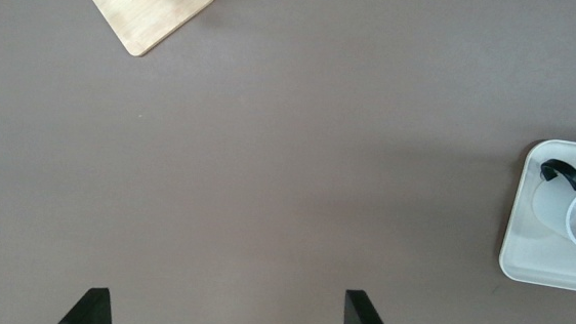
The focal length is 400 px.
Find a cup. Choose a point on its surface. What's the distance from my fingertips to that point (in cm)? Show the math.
Where the fingertips would meet: pixel (227, 311), depth ≈ 16.4 cm
Cup: pixel (554, 195), depth ≈ 54.6 cm
Ahead = object depth - fingertip depth = 54.6 - 16.4 = 38.2 cm
Right of the fingertips ≈ 43.1 cm
Down from the fingertips ≈ -1.5 cm
Distance = √(ahead² + right² + down²) = √(38.2² + 43.1² + (-1.5)²) = 57.6 cm
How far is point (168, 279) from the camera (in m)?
0.68
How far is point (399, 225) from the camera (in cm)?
61.9
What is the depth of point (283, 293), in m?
0.66
